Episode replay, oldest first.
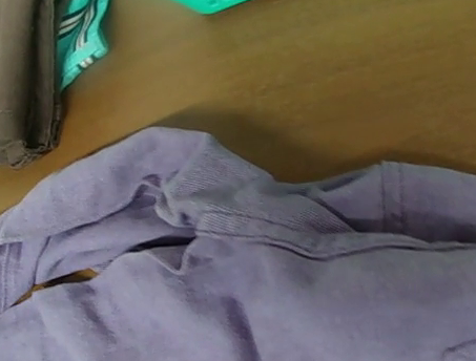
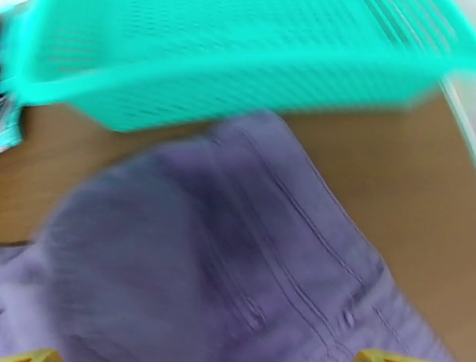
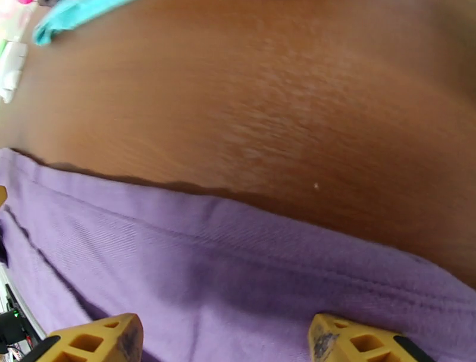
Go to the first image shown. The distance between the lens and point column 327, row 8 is 279 millimetres.
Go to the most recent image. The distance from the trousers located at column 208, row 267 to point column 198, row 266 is 5 millimetres.
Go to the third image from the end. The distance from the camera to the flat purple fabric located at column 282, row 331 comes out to 218 millimetres.
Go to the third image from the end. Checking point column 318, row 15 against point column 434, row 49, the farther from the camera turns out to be point column 318, row 15.
